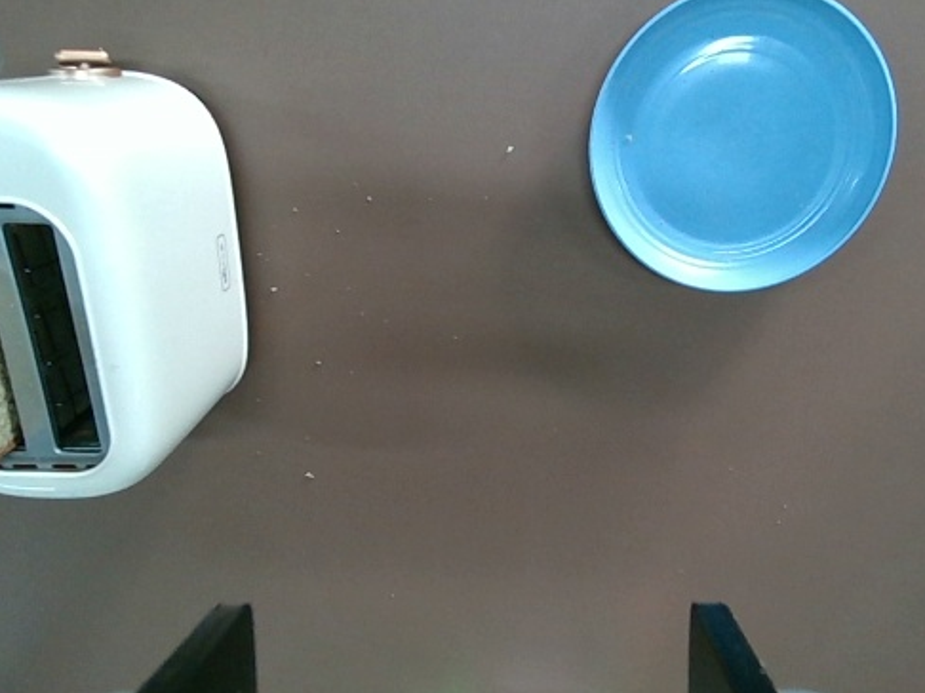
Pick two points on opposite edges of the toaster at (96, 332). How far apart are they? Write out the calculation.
True size ≈ 22.1 cm
Edges: (35, 76), (132, 482)
Size in the image = sqrt((132 - 35)^2 + (482 - 76)^2) = 417 px
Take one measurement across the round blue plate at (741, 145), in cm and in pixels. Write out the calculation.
True size ≈ 19.6 cm
Edges: (590, 135), (895, 135)
Size in the image = 895 - 590 = 305 px
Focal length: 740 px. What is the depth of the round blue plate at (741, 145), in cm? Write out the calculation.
Depth = focal length * true size / size in the image = 740 * 19.6 / 305 = 47.6 cm
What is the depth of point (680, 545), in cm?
62.4
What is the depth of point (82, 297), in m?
0.37
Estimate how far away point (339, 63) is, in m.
0.48
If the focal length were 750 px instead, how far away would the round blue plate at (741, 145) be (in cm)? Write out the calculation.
Depth = focal length * true size / size in the image = 750 * 19.6 / 305 = 48.2 cm
